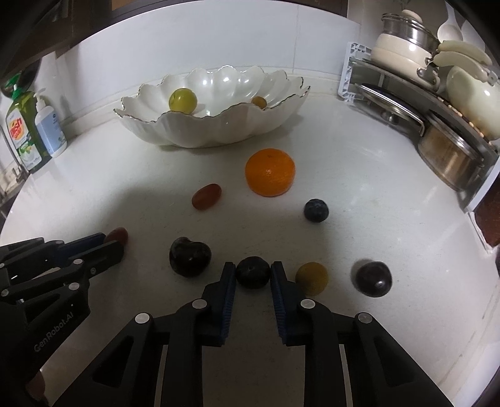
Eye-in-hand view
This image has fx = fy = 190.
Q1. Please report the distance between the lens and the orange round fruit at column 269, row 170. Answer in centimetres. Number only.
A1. 15.9

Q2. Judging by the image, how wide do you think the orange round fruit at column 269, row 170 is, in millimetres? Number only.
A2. 44

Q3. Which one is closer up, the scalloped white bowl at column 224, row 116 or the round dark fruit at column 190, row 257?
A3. round dark fruit

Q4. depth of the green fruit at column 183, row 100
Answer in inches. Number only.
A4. 9.8

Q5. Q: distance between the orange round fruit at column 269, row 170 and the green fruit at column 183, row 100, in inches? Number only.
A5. 8.2

